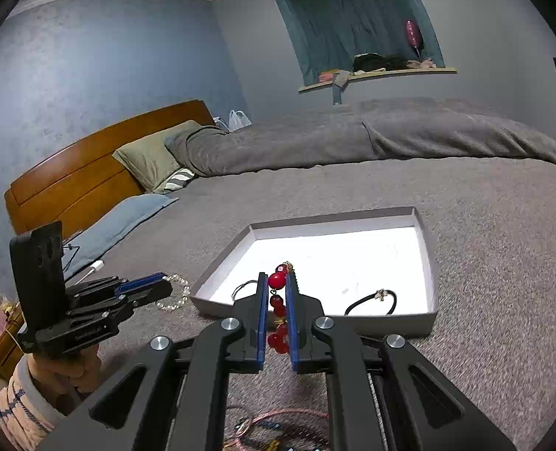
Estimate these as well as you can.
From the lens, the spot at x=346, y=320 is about 18.1 centimetres away.
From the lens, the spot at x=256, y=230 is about 42.4 centimetres away.
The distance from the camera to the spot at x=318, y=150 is 73.1 centimetres.
